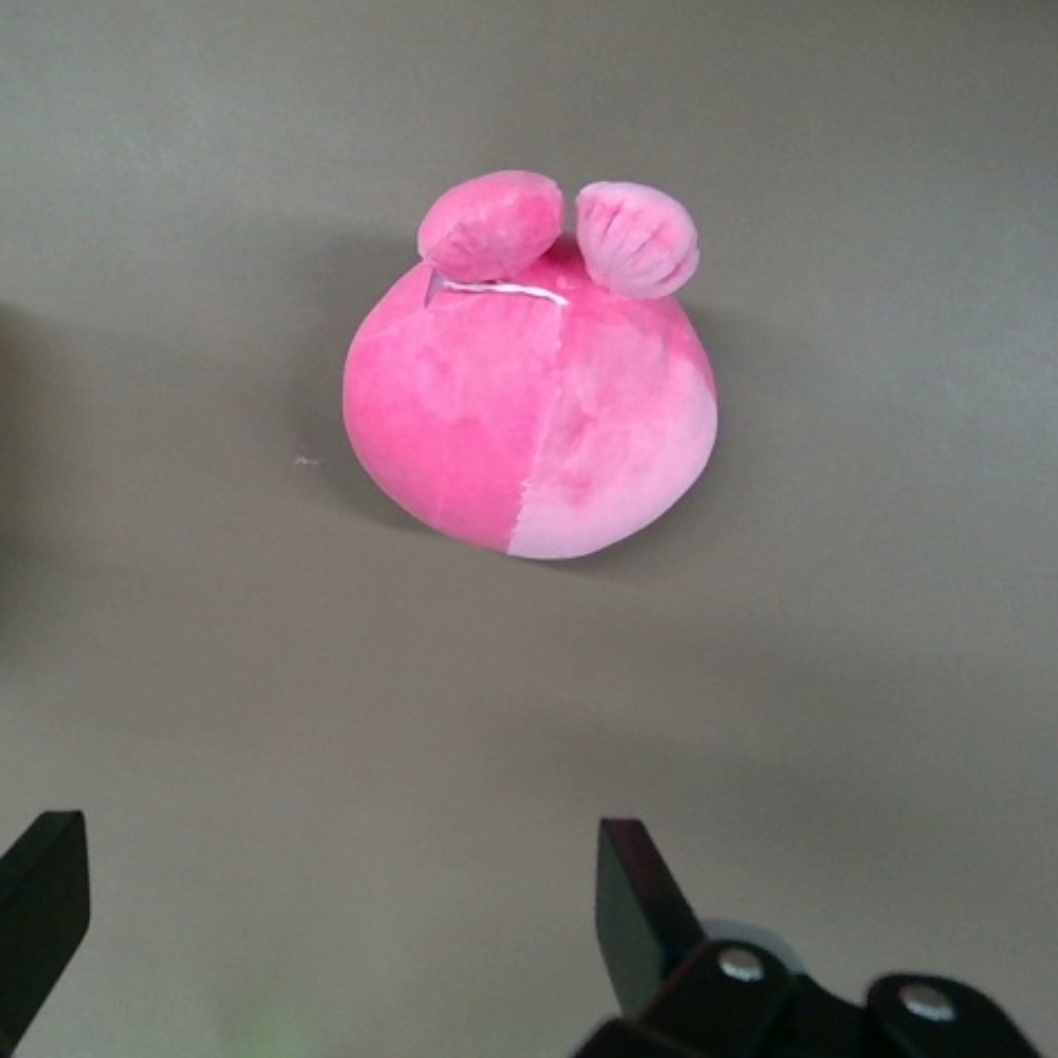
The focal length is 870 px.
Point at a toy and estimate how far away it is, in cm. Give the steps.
Location: (530, 395)
Endpoints: (530, 173), (530, 557)
Apparent size = 557 - 173 = 384 px
True size ≈ 18.0 cm
Distance from the camera = focal length · true size / apparent size = 870 · 18.0 / 384 = 40.8 cm
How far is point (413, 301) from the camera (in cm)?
40.4
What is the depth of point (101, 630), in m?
0.568
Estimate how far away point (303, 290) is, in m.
0.514
